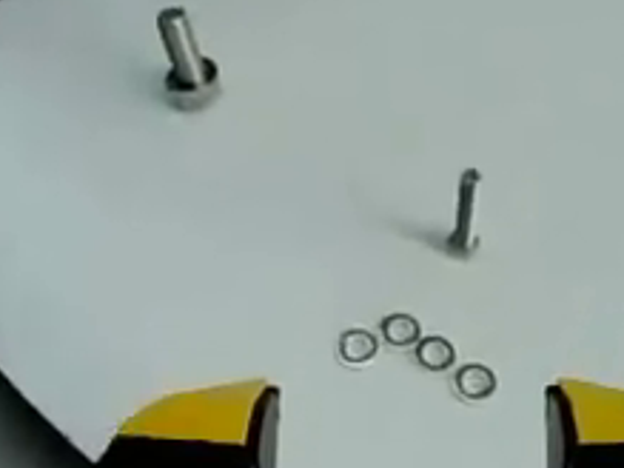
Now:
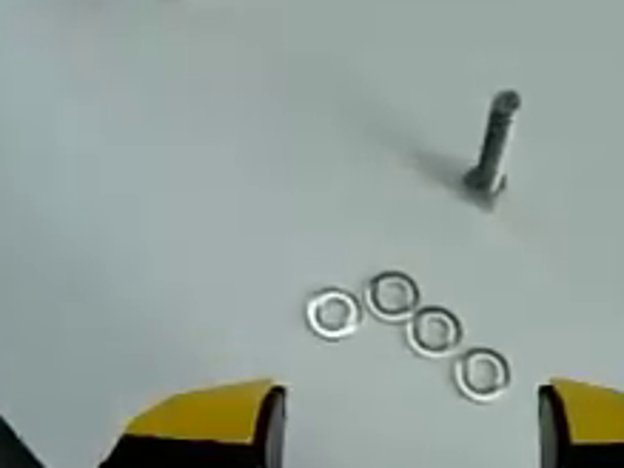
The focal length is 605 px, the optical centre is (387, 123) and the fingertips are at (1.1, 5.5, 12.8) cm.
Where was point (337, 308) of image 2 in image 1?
[359, 344]
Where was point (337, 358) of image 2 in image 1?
[360, 380]
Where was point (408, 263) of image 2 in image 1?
[410, 306]
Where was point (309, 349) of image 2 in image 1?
[339, 376]
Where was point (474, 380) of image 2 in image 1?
[468, 389]
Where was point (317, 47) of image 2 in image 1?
[322, 146]
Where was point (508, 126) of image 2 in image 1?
[474, 195]
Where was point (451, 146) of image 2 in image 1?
[434, 217]
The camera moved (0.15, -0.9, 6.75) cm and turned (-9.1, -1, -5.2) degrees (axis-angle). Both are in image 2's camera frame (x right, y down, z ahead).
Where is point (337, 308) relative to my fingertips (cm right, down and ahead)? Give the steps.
In image 1: (359, 344)
Lens distortion: too large to triangulate
Depth ≈ 20.6 cm
Right of the camera ≈ -1.8 cm
Down from the camera ≈ 6.5 cm
From the fingertips = (right, down, depth) − fingertips = (-1.8, 6.5, 20.6) − (1.1, 5.5, 12.8) = (-2.9, 1.0, 7.8) cm
If I closed now, would that point be between the fingertips? no
